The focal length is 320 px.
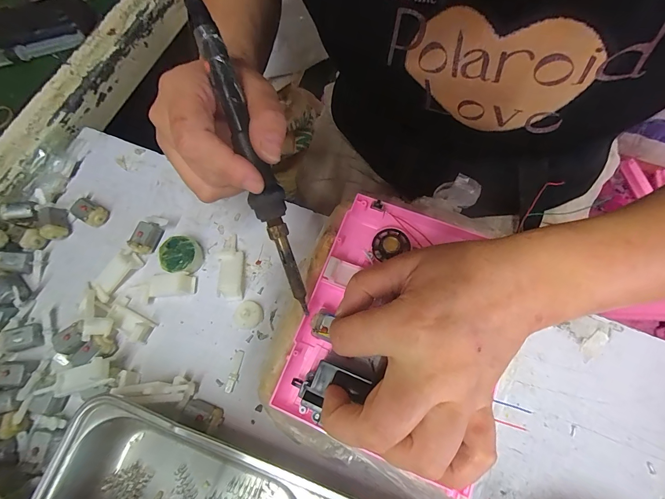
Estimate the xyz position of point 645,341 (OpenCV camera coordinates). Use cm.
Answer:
(24.1, 7.1, 25.0)

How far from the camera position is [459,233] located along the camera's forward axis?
0.248 meters

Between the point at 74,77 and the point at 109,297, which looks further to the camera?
the point at 74,77

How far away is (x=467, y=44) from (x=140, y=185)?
30.2 centimetres

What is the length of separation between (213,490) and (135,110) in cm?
42.8

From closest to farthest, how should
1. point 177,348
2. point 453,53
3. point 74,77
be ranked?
point 453,53, point 177,348, point 74,77

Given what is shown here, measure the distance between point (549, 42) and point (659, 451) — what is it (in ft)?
0.913

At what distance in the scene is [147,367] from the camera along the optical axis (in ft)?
0.868

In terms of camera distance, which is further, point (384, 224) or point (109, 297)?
point (109, 297)

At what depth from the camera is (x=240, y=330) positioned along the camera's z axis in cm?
26.6

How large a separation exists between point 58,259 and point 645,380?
497 millimetres

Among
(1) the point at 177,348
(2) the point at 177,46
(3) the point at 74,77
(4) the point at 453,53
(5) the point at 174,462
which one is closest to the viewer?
(4) the point at 453,53

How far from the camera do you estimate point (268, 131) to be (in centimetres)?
18.6

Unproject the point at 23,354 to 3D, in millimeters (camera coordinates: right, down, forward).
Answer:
(-257, 87, 269)

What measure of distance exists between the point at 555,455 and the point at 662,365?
10.9 centimetres

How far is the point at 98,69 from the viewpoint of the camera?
35.9 cm

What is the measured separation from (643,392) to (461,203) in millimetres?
190

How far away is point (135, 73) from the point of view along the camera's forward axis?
1.304 feet

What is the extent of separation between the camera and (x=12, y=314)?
27.4 centimetres

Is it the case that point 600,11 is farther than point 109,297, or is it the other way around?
point 109,297

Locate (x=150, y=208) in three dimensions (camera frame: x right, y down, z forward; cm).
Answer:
(-17.3, -3.9, 30.8)

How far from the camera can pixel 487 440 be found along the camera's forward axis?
0.162 metres

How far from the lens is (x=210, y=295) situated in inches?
11.03
